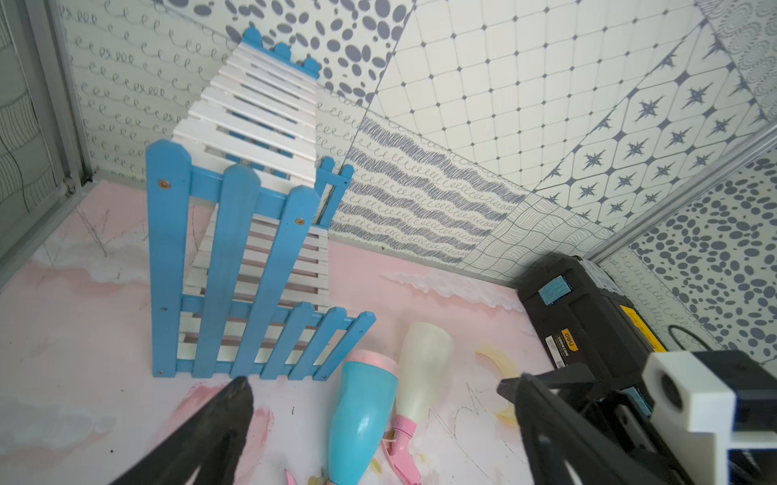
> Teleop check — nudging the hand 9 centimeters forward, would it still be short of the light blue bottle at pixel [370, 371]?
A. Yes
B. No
A. Yes
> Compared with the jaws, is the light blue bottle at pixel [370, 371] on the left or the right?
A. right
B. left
B. left
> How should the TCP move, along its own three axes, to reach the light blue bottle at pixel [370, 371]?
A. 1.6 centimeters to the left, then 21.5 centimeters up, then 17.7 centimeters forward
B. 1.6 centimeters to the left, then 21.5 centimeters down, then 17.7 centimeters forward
B. 1.6 centimeters to the left, then 21.5 centimeters down, then 17.7 centimeters forward
